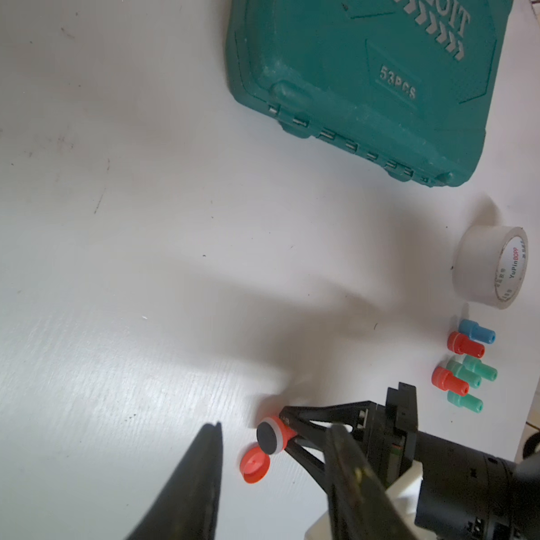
[request] 6.3 centimetres of clearance, enough for the stamp located at (272, 435)? True or false?
[reply] true
[request] Estimate how far from the lens the stamp located at (272, 435) is. Answer in cm. Number only.
[reply] 25.2
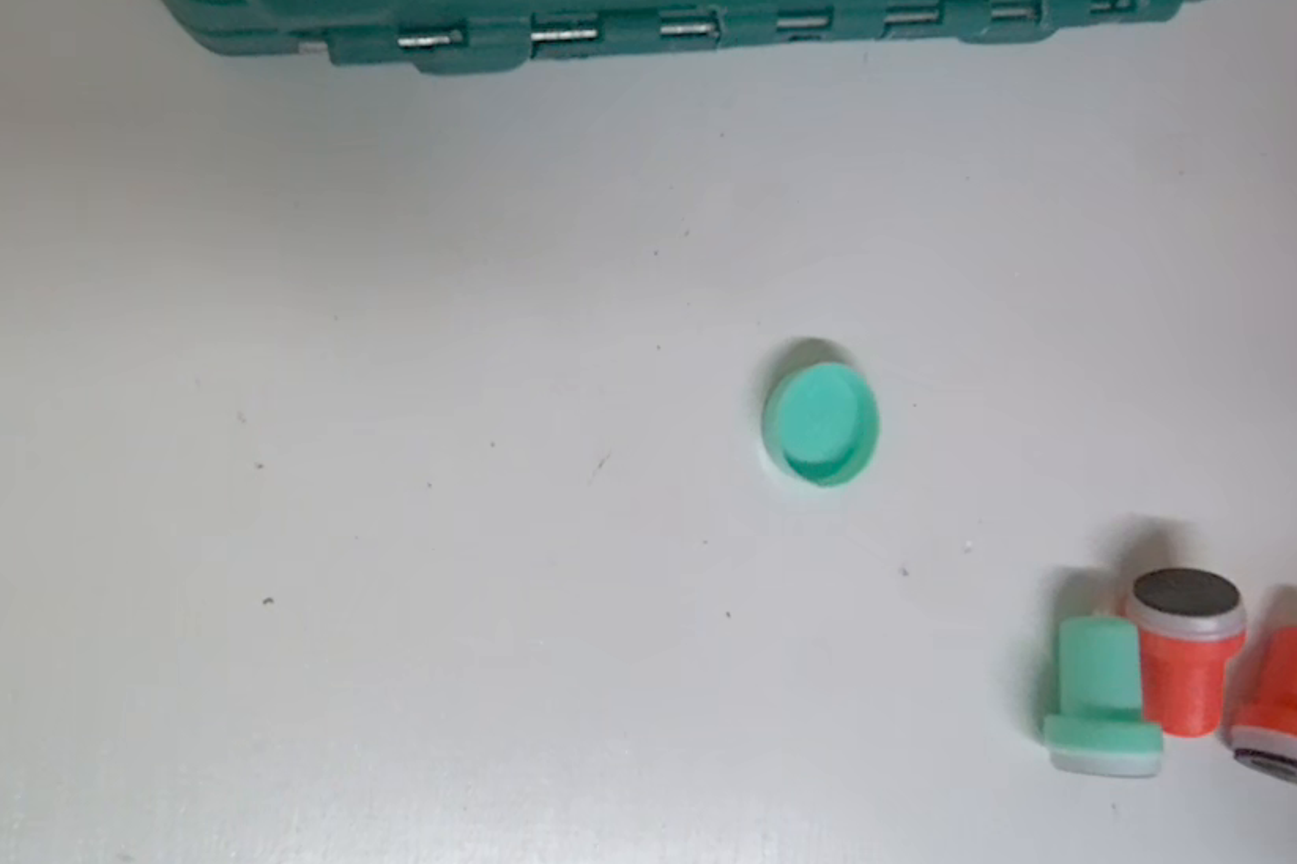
[request] 1.2 centimetres of clearance, enough for the loose green cap located at (817, 421)? True or false?
[reply] false
[request] Estimate how far from the lens the loose green cap located at (817, 421) is. Answer in cm. Number only.
[reply] 24.3
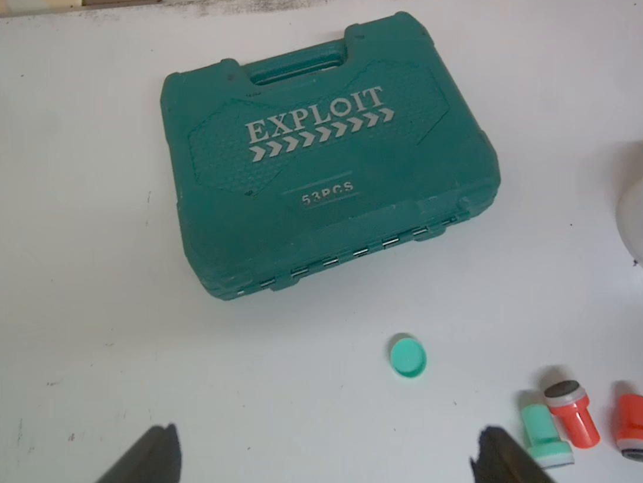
[request] 40 centimetres of clearance, enough for the green tool case located at (327, 165)? True or false?
[reply] true
[request] Estimate how far from the lens the green cap located at (410, 356) is. Answer in cm. Number only.
[reply] 29.4
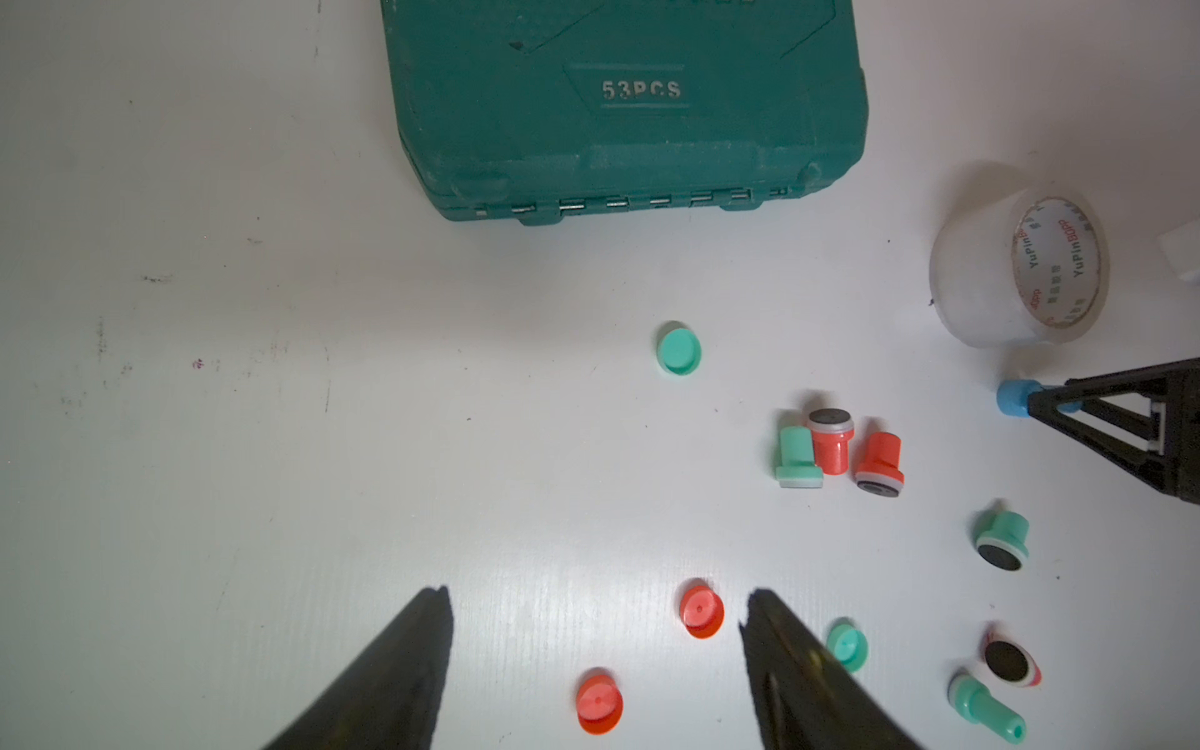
[request] Estimate how far from the lens the teal cap located at (679, 351) is. Answer in cm. Number only.
[reply] 25.6
